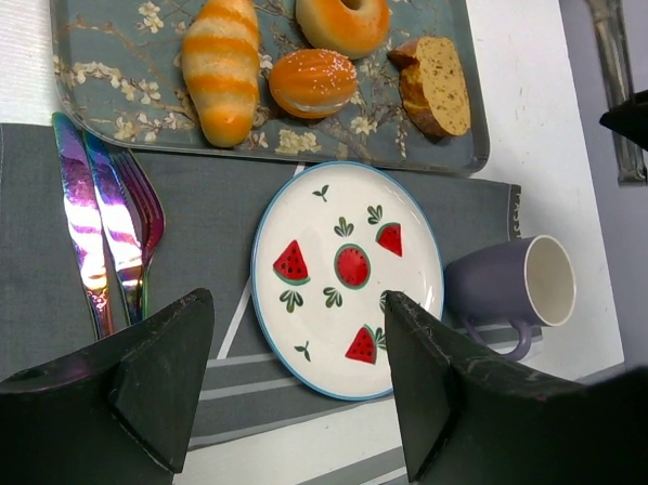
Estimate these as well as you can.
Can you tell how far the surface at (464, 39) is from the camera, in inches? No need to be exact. 21 inches
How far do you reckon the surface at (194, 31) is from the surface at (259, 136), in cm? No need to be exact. 9 centimetres
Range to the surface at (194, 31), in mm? 310 millimetres
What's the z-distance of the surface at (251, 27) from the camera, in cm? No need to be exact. 33 centimetres
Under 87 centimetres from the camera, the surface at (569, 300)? yep
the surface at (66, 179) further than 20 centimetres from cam yep
